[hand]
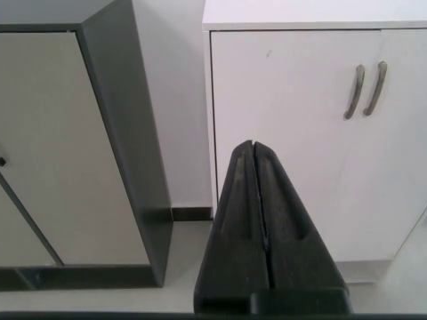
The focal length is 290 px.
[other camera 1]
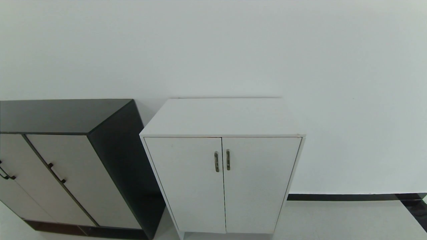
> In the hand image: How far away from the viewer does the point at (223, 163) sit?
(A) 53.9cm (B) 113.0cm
(A) 53.9cm
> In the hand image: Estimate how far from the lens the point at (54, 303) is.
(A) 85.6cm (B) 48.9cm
(A) 85.6cm
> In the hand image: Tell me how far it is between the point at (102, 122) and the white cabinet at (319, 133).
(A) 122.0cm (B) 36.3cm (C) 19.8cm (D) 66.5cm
(B) 36.3cm
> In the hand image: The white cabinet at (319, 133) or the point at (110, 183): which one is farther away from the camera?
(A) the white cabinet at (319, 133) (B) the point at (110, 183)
(B) the point at (110, 183)
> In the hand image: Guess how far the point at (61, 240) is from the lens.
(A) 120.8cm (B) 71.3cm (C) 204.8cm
(B) 71.3cm
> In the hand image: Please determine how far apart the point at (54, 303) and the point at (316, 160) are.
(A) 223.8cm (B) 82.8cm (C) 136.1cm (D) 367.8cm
(B) 82.8cm
